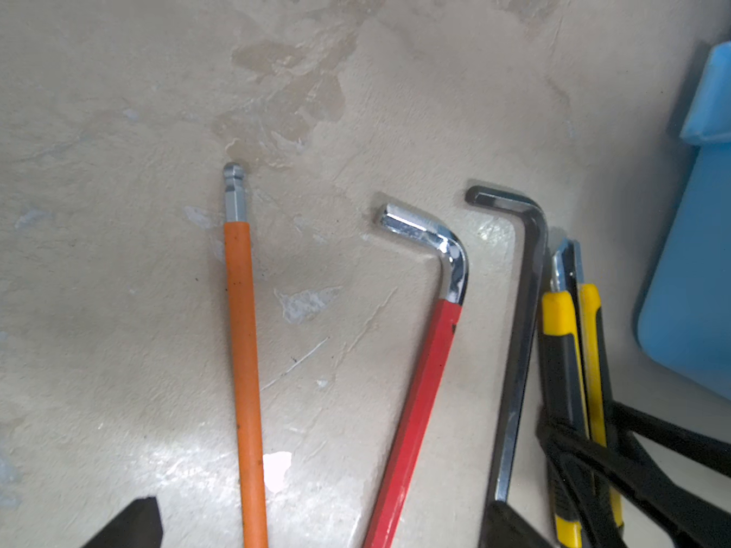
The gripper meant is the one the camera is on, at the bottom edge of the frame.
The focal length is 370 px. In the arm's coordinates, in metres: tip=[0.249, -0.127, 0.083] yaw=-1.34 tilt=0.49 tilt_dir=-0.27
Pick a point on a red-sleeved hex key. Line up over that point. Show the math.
Red-sleeved hex key: pixel (415, 429)
Spot straight below the gripper: (275, 430)
Error right in the image ~ 0.063 m
Error up in the image ~ -0.002 m
Image right, in the arm's axes = (cos(yaw), sin(yaw)) = (cos(-1.34), sin(-1.34)) = (0.229, -0.973)
Image up, in the arm's axes = (-sin(yaw), cos(yaw)) = (0.973, 0.229)
Move = error right * image right + error up * image up = 0.063 * (0.229, -0.973) + (-0.002) * (0.973, 0.229) = (0.012, -0.062) m
New position = tip + move = (0.249, -0.127) + (0.012, -0.062) = (0.261, -0.189) m
Length of the move = sqrt(0.012**2 + (-0.062)**2) = 0.063 m
Lined up to begin with (within 0.02 m)? 0.063 >= 0.02, so no
